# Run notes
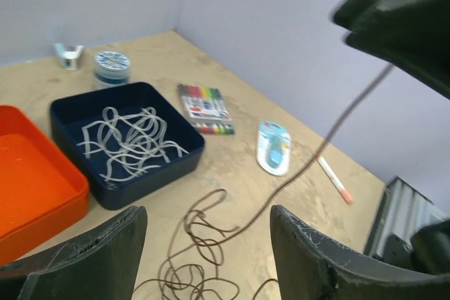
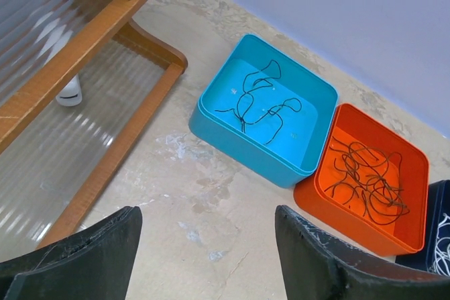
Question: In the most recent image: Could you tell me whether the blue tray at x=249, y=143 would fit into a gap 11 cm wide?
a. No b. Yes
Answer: a.

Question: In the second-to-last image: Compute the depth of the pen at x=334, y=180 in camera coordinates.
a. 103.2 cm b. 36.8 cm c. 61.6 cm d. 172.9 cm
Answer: c.

